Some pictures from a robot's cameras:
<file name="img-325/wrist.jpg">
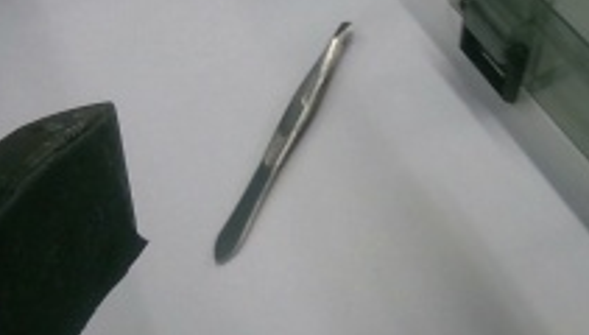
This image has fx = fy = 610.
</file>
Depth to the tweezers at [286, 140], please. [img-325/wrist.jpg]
189 millimetres
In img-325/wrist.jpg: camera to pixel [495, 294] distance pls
154 millimetres
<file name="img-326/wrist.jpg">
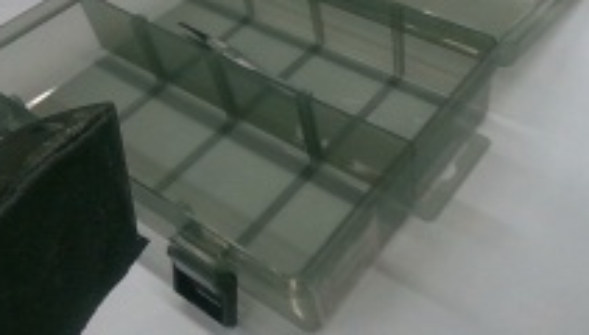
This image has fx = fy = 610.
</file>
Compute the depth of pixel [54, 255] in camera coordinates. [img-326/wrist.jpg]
73 millimetres
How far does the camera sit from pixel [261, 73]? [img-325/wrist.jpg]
207 millimetres
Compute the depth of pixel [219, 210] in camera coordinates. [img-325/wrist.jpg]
184 millimetres
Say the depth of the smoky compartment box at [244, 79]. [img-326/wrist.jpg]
254 millimetres
